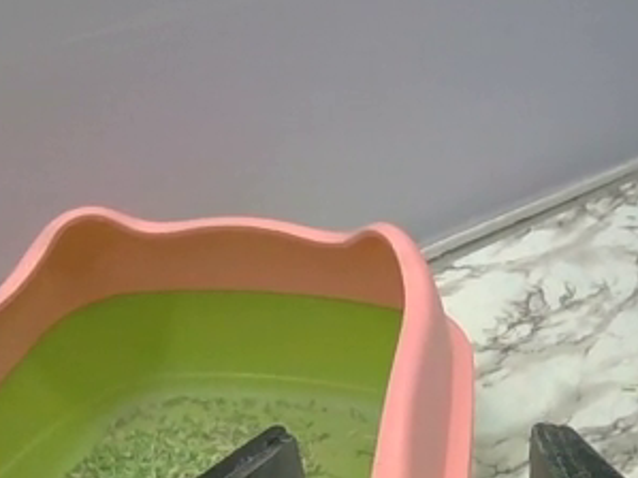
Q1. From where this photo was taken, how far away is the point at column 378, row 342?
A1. 540 millimetres

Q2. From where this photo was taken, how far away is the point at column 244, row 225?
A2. 509 millimetres

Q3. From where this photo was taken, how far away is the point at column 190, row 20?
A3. 555 millimetres

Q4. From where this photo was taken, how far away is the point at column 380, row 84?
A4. 649 millimetres

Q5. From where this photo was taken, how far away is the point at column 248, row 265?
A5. 538 millimetres

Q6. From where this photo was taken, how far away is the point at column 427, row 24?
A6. 648 millimetres

